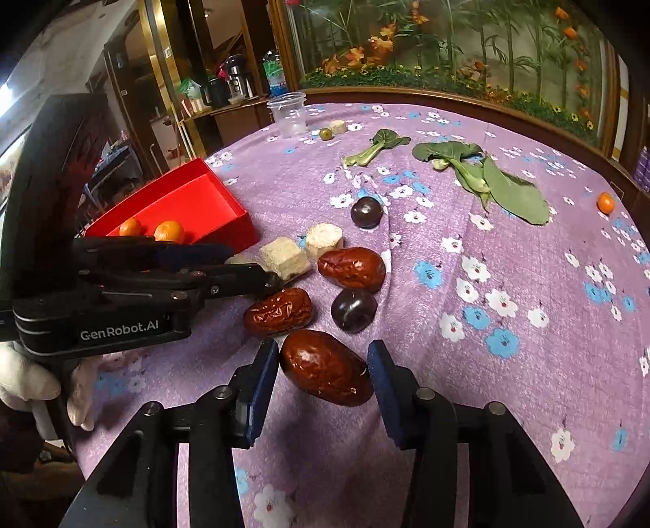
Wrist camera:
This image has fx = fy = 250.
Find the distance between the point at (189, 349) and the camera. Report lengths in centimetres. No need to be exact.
16cm
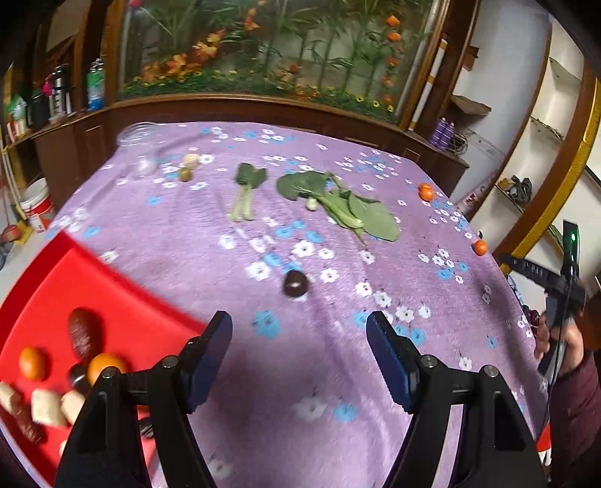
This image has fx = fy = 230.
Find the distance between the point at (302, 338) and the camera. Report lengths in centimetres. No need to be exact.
21cm
